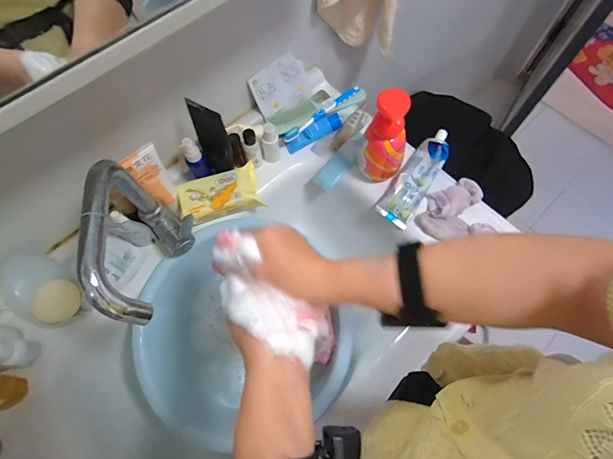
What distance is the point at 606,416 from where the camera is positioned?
17.9 centimetres

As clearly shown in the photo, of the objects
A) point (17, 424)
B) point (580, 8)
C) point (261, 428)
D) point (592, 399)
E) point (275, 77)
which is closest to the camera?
point (592, 399)

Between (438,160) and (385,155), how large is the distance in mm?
108

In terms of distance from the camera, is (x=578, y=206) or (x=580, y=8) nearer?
(x=580, y=8)

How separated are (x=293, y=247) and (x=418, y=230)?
29.6 centimetres

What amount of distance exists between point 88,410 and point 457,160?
3.856 ft

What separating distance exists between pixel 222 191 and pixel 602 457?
0.50 meters

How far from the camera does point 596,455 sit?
0.17 metres

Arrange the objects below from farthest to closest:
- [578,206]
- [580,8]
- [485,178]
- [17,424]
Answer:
1. [578,206]
2. [580,8]
3. [485,178]
4. [17,424]

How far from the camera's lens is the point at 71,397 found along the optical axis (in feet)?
1.60

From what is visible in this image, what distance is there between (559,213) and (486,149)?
0.78 m

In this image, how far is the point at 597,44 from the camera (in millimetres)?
1740

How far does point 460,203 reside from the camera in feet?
1.83

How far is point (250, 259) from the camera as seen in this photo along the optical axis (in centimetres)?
33.8

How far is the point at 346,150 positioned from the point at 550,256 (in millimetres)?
403

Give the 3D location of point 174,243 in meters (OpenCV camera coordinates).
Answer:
(-0.191, 0.021, 0.517)

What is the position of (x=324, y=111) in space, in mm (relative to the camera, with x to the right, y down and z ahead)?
(33, -208, 627)

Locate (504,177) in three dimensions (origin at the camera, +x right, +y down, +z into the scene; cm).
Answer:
(61.9, -16.1, 111.3)

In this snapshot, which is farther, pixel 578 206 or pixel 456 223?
pixel 578 206

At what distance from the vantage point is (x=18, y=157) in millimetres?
558

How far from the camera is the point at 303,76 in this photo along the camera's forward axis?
2.101ft

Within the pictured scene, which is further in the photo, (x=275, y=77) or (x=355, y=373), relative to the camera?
(x=275, y=77)

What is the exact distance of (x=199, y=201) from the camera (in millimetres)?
549
